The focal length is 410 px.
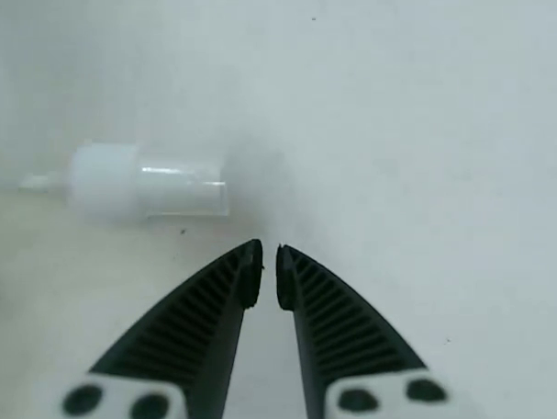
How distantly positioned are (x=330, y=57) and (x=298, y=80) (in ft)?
0.045

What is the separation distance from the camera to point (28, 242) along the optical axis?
15.1 cm

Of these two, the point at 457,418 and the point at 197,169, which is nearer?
the point at 457,418

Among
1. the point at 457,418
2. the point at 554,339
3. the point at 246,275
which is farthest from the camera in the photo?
the point at 554,339

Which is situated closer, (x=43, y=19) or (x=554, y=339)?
(x=43, y=19)

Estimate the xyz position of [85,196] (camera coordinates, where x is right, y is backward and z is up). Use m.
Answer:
(-0.064, -0.141, 0.004)

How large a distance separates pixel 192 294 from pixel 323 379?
4.2 cm

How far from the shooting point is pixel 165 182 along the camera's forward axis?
139 mm

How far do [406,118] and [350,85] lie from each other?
0.025 metres

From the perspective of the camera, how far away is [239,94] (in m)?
0.138

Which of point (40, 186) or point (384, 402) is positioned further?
point (40, 186)

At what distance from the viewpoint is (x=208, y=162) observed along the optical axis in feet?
0.459

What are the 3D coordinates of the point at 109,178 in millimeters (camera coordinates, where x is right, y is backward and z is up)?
(-56, -138, 10)

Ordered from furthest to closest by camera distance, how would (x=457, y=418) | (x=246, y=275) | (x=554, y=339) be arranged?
(x=554, y=339) → (x=246, y=275) → (x=457, y=418)

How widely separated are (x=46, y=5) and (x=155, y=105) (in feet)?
0.134

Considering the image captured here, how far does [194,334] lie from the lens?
0.096 m

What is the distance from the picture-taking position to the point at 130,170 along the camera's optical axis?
138 mm

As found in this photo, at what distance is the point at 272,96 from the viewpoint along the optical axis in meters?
0.139

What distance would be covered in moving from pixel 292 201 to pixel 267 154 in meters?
0.020

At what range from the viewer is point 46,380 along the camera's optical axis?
7.06 inches

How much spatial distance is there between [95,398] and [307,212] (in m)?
0.099

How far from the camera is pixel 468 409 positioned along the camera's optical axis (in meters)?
0.071

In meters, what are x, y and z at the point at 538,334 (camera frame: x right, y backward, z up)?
(0.117, -0.183, -0.056)
